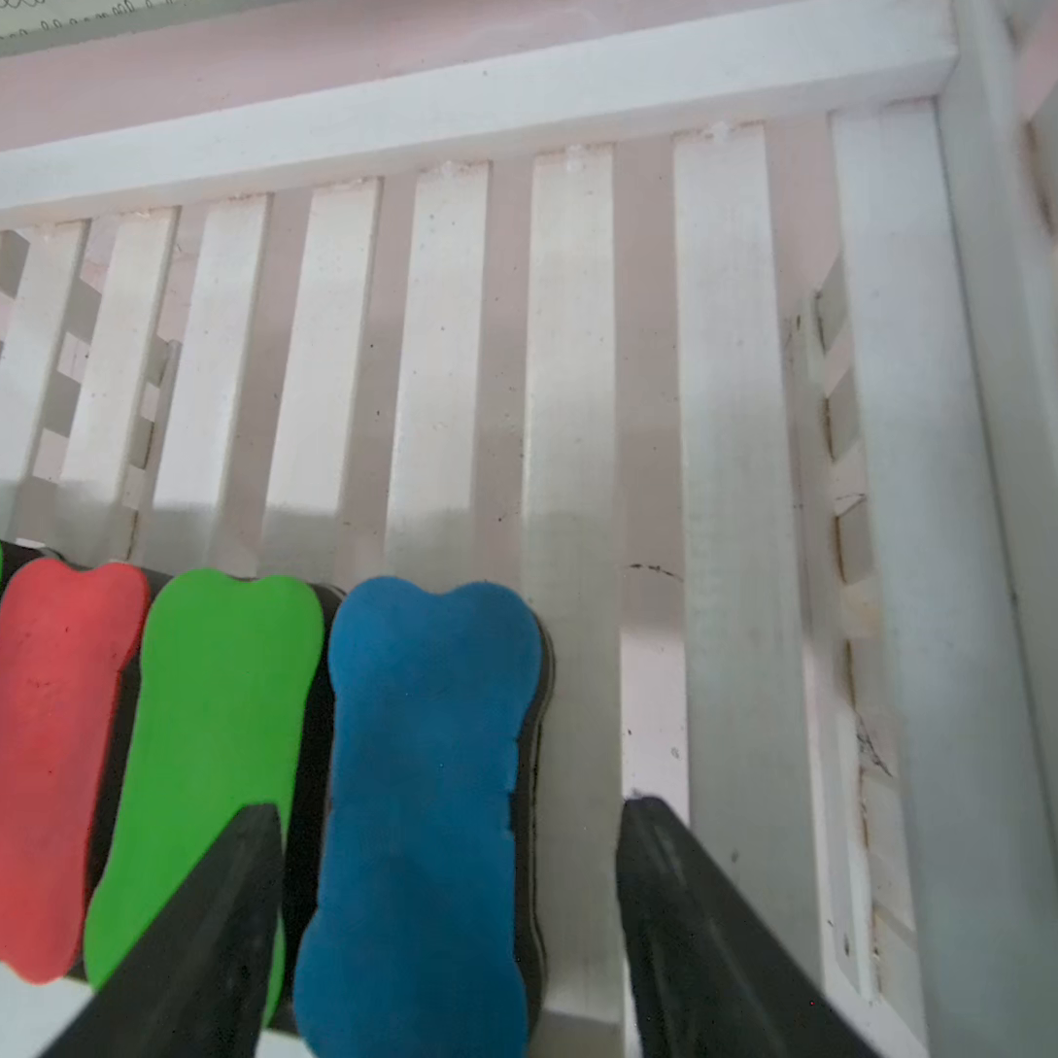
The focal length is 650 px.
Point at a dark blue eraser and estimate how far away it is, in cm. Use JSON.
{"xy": [429, 700], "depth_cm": 11.0}
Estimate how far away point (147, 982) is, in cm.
6.5
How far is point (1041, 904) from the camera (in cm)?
9.6
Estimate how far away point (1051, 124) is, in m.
0.110
